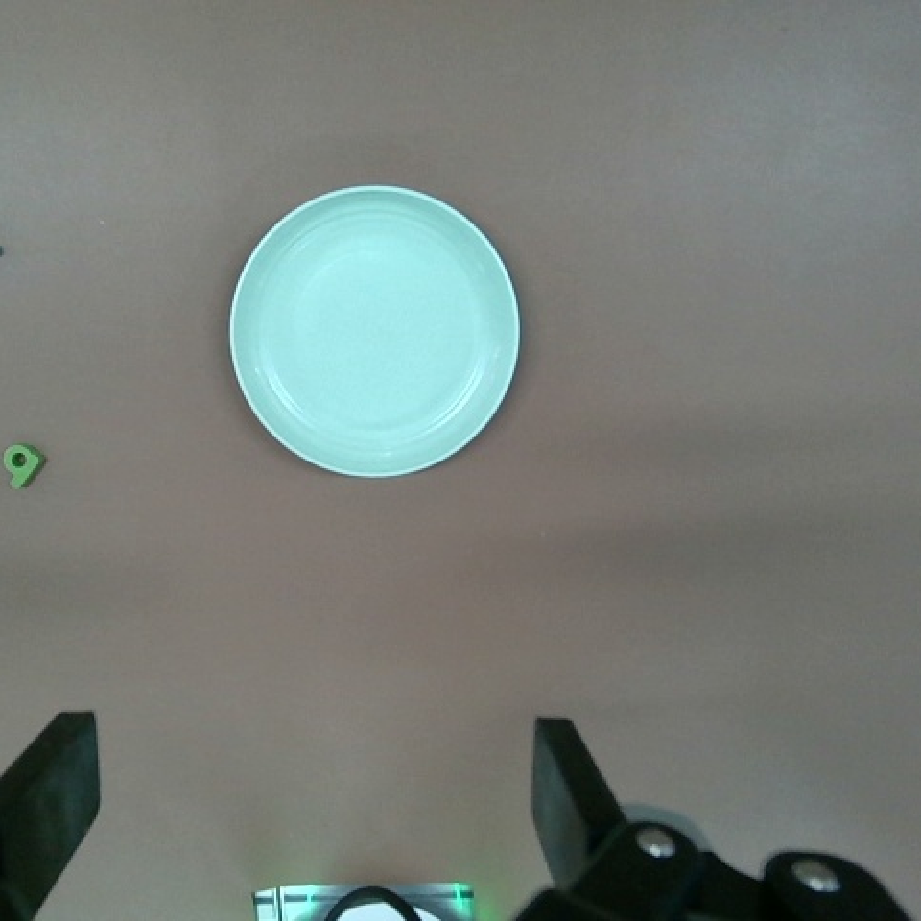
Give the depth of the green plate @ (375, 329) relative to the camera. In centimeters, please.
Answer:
53.0
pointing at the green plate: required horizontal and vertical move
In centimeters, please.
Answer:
right by 1.7, up by 11.2
